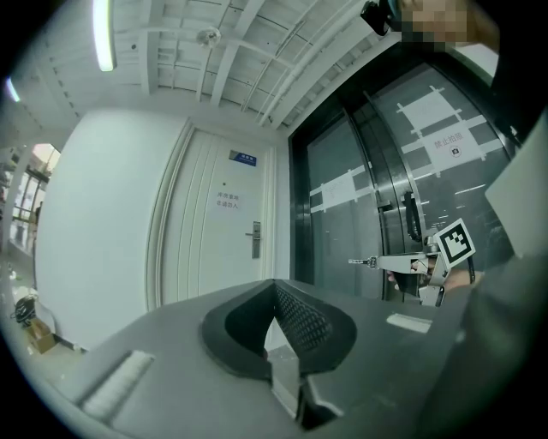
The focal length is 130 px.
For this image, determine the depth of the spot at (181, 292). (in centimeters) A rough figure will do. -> around 77 centimeters
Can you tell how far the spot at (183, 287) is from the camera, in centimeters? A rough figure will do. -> around 79 centimeters
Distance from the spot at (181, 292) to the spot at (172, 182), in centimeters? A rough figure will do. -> around 87 centimeters
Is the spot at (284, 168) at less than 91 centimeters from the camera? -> nope
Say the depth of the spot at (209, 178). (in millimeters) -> around 1056 millimeters
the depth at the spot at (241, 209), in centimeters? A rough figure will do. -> around 115 centimeters
